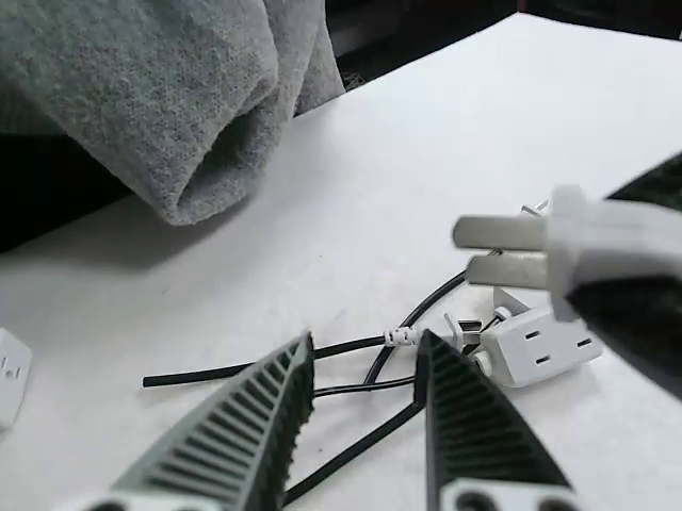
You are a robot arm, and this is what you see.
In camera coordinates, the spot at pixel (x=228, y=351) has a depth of 9.2 inches.
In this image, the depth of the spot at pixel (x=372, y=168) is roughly 12.7 inches.
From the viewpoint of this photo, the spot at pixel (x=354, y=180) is 12.4 inches away.
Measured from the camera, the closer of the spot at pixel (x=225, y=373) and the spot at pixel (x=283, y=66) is the spot at pixel (x=225, y=373).
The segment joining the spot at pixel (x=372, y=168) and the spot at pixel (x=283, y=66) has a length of 3.4 inches.
